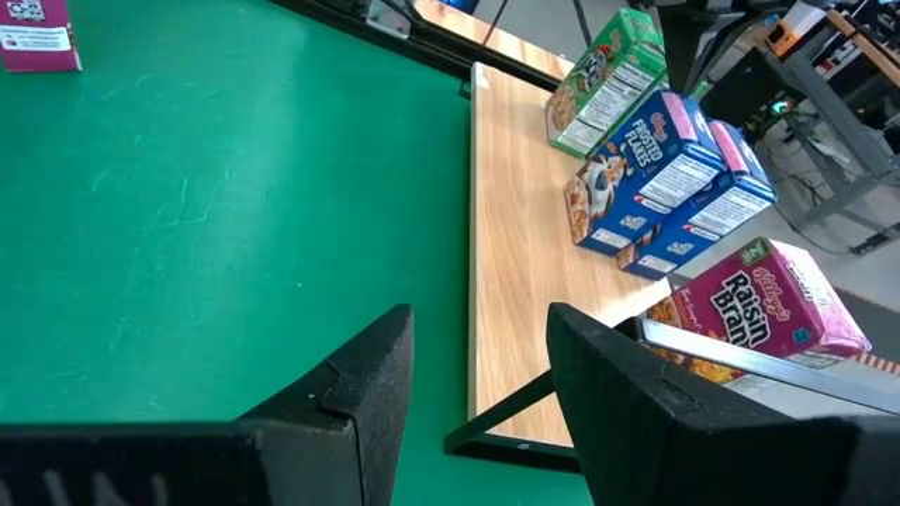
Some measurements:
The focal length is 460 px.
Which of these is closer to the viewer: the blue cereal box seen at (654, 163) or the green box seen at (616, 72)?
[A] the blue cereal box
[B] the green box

[A] the blue cereal box

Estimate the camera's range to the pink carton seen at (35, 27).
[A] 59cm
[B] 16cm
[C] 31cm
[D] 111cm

[C] 31cm

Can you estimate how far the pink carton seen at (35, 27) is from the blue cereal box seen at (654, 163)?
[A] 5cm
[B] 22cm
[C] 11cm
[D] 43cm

[D] 43cm

